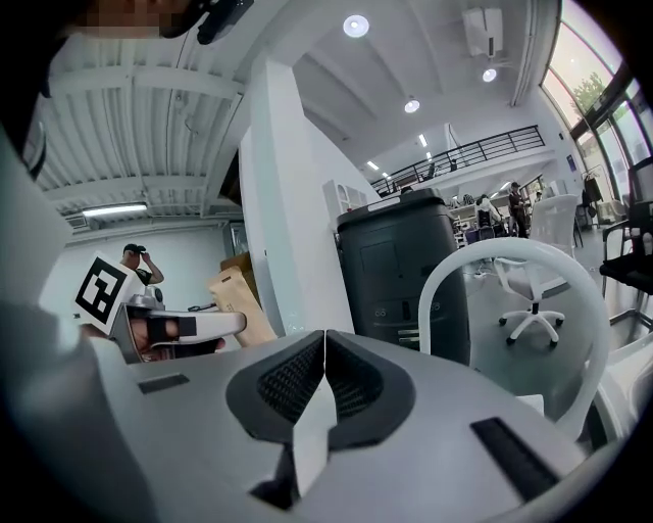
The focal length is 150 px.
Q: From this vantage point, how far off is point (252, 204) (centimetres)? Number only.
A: 133.9
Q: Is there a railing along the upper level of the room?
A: Yes, a dark railing runs along the upper level.
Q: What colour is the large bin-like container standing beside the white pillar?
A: Black
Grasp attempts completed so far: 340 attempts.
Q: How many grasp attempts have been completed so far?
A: 340 attempts
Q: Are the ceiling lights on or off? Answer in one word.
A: On
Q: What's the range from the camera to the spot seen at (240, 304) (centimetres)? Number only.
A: 17.2
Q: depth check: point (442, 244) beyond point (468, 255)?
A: yes
